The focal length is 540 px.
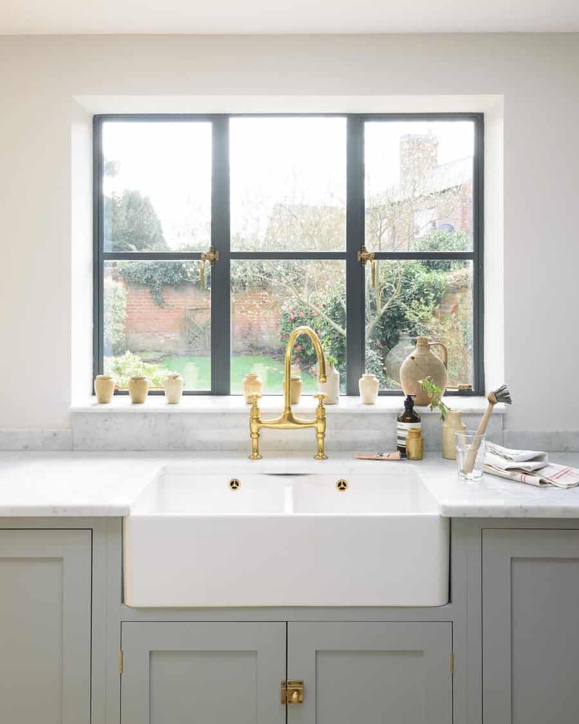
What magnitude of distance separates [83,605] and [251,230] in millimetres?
1589

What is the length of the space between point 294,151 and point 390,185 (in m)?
0.45

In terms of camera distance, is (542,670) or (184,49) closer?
(542,670)

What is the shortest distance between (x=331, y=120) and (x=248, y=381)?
1.20 metres

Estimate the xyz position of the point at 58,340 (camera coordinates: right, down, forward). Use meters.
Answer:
(-0.92, -0.08, 2.17)

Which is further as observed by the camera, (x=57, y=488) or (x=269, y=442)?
(x=269, y=442)

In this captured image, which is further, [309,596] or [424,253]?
[424,253]

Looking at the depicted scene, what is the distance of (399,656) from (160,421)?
1.21 metres

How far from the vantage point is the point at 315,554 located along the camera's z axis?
4.91 feet

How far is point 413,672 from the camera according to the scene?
4.89 ft

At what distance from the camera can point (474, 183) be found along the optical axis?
7.85 feet

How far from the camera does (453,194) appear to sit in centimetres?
240

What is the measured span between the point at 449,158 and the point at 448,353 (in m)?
0.86

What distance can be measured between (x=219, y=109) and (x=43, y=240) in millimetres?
912

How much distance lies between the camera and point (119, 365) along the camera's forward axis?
2.42 meters

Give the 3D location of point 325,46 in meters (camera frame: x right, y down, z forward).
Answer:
(0.14, -1.25, 2.15)

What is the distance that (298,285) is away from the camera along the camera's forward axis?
7.87 ft

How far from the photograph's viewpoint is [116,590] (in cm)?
150

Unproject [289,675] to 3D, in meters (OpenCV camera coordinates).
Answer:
(0.00, 0.86, 1.49)

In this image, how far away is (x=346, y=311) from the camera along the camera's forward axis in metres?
2.40

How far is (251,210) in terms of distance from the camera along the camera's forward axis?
2.39m
